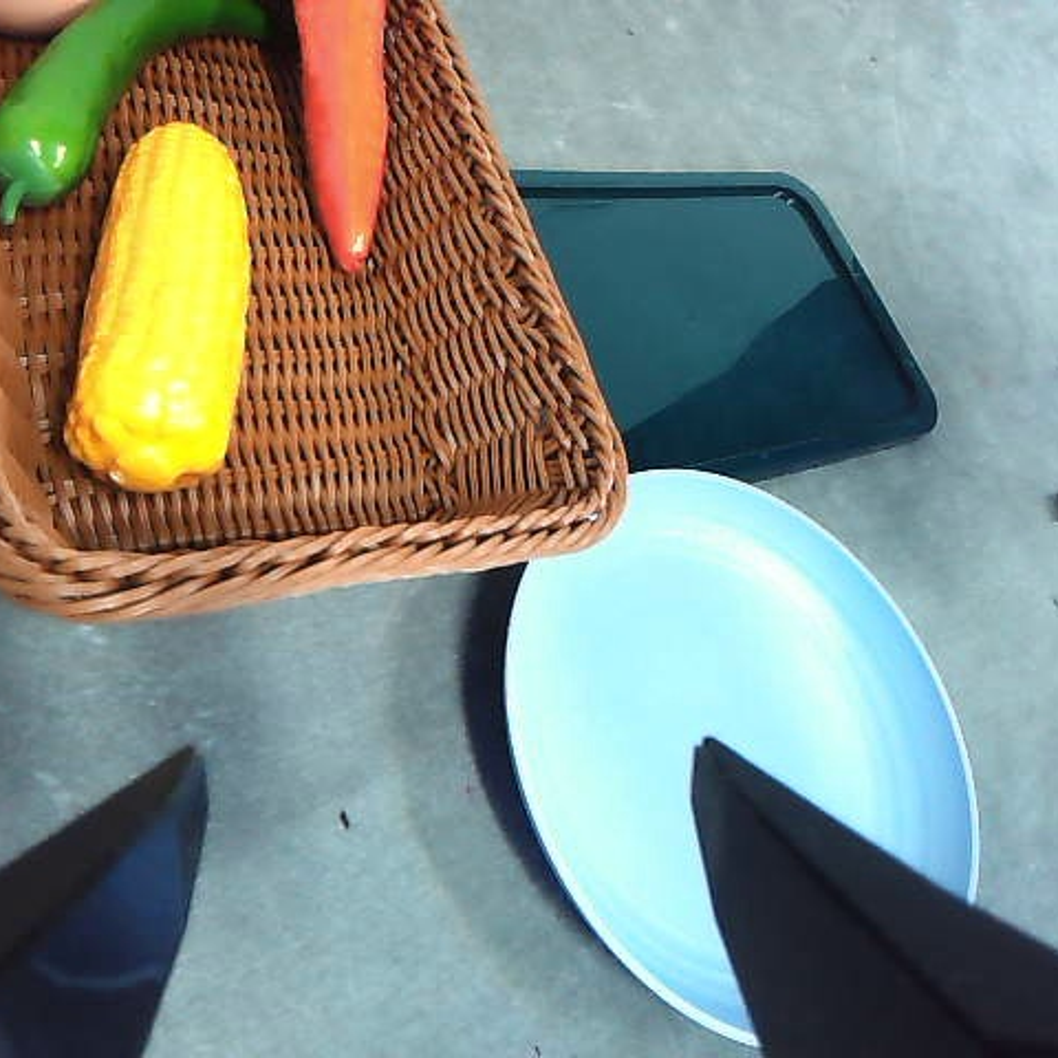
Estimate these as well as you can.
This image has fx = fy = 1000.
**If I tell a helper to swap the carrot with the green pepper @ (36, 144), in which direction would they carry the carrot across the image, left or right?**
left

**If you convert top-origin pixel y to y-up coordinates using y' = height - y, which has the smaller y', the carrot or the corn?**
the corn

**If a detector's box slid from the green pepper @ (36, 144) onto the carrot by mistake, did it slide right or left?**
right

